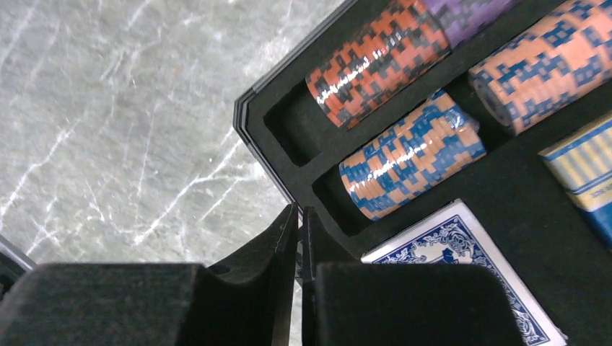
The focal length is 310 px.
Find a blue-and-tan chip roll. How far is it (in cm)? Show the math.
Position in the image: (423, 149)
Opposite edges: (349, 193), (470, 117)
Apparent span = √((470 - 349)² + (193 - 117)²) = 143 px
Actual span ≈ 6.8 cm
Depth = focal length · actual span / apparent span = 310 · 6.8 / 143 = 14.7 cm
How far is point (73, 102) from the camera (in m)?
0.30
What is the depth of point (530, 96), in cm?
13.4
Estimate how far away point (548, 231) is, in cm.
15.5
